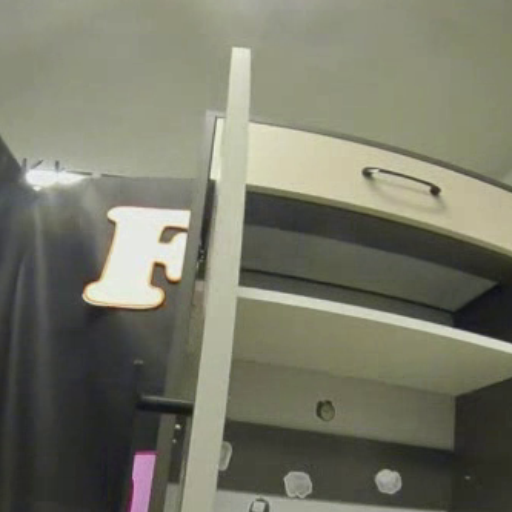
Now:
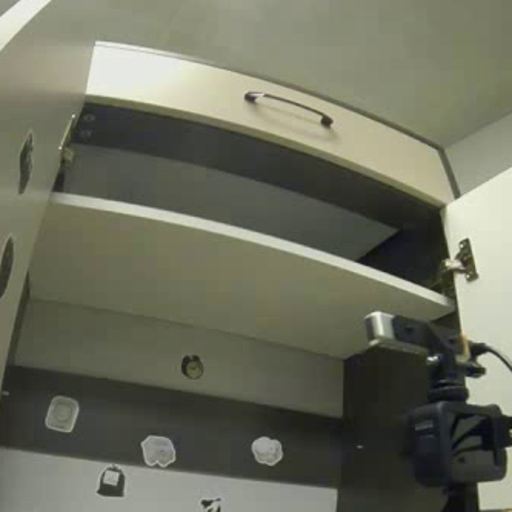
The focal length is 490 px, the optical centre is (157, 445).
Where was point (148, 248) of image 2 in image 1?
[294, 323]
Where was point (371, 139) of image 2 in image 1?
[475, 204]
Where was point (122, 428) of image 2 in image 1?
[267, 465]
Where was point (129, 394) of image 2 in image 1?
[274, 436]
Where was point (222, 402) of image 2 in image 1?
[350, 440]
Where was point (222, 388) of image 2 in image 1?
[350, 428]
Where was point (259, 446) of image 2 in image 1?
[381, 478]
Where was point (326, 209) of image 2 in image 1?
[438, 268]
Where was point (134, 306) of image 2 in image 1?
[276, 359]
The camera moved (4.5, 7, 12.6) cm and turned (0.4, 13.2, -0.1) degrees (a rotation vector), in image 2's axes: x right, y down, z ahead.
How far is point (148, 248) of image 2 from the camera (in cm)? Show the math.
Match in image 1: (294, 323)
Lens distortion: too large to triangulate
Estimated depth: about 49.9 cm
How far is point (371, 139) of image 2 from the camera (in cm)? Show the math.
Match in image 1: (475, 204)
Lens distortion: too large to triangulate
Estimated depth: about 50.9 cm
